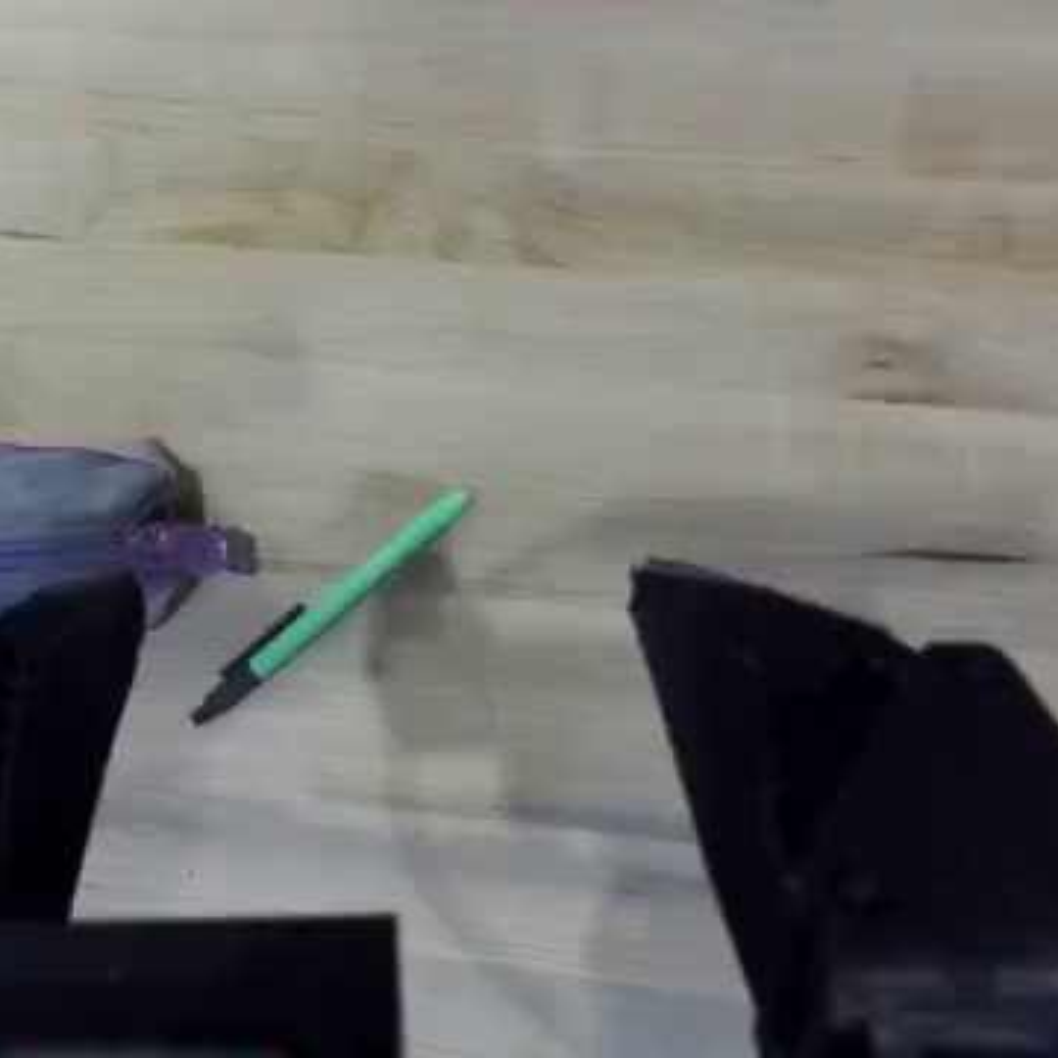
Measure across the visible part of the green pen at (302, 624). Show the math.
True span ~ 14.6 cm
Edge pixels: (191, 716), (467, 490)
Span in pixels = sqrt((467 - 191)**2 + (716 - 490)**2) = 357 px
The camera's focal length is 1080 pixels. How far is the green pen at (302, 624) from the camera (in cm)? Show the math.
Distance from the camera = focal length * true span / span in pixels = 1080 * 14.6 / 357 = 44.2 cm
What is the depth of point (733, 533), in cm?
42.5
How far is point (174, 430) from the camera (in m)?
0.456
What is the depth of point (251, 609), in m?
0.447
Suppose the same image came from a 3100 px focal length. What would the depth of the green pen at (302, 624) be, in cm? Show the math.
Distance from the camera = focal length * true span / span in pixels = 3100 * 14.6 / 357 = 126.8 cm
